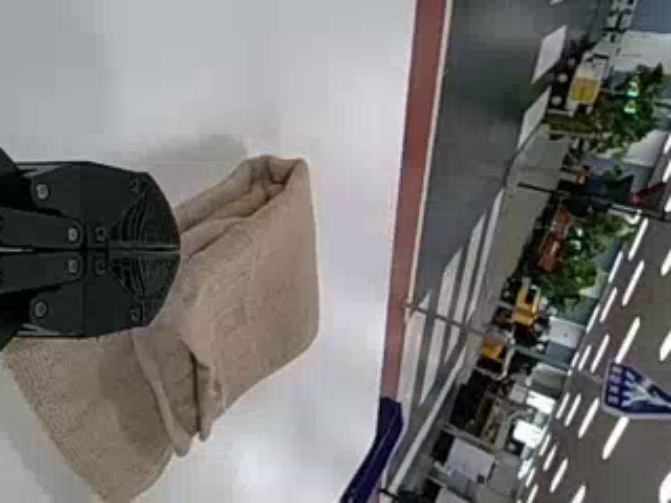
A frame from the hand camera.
Operator: Which of the spot at pixel (495, 53) and the spot at pixel (101, 466) is at the greater distance from the camera?
Robot: The spot at pixel (495, 53).
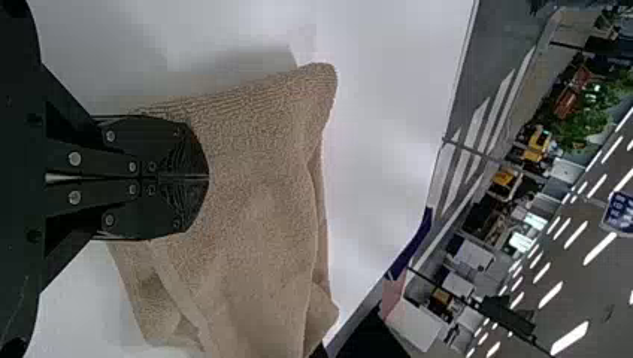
Operator: Which of the spot at pixel (408, 27) and the spot at pixel (494, 206) is at the greater distance from the camera?
Robot: The spot at pixel (494, 206).
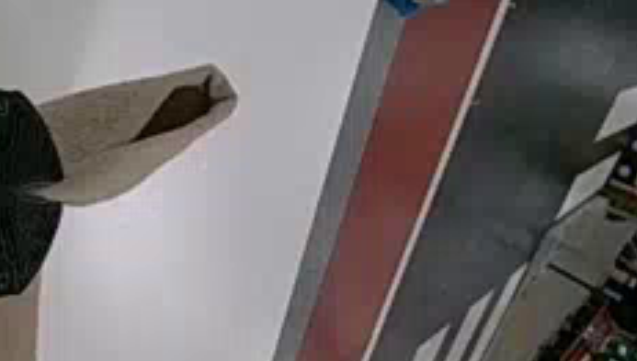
Operator: Which of the spot at pixel (398, 337) and the spot at pixel (552, 296) is at the greater distance from the camera?
Robot: The spot at pixel (552, 296).
